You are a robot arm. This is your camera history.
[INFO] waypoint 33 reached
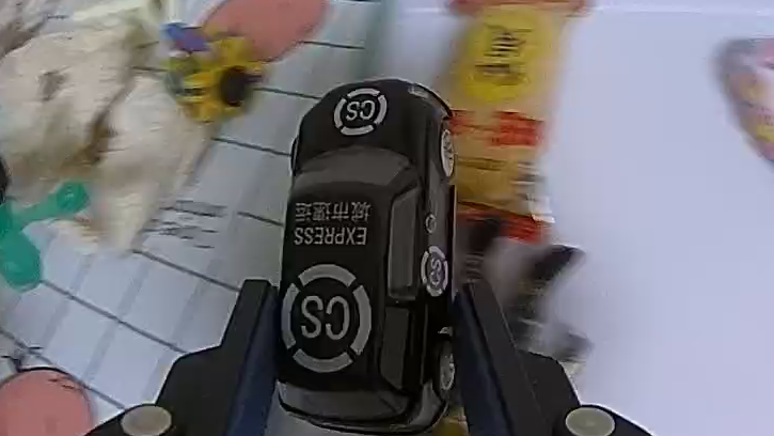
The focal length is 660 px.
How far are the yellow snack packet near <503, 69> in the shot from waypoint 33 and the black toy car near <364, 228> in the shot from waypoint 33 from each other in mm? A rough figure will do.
123

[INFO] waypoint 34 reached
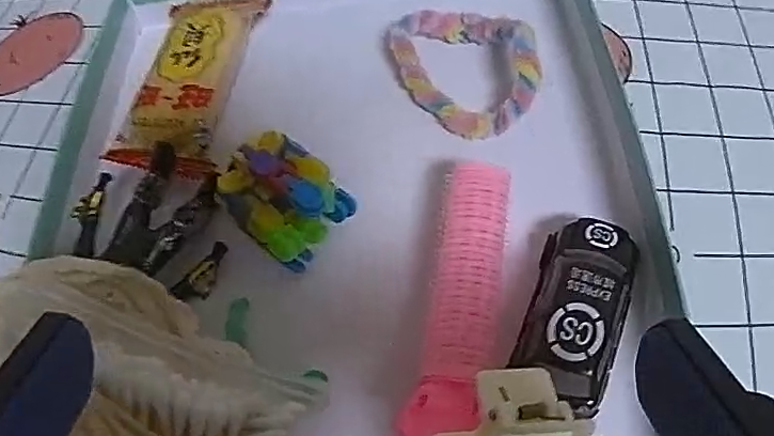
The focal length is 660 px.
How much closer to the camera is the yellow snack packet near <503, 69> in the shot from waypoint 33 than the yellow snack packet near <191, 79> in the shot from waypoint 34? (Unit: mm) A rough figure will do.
54

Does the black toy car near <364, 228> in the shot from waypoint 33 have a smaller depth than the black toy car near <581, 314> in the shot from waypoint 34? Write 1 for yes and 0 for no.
1

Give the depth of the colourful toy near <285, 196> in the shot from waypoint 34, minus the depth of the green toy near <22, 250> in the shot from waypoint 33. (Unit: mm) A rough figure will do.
46

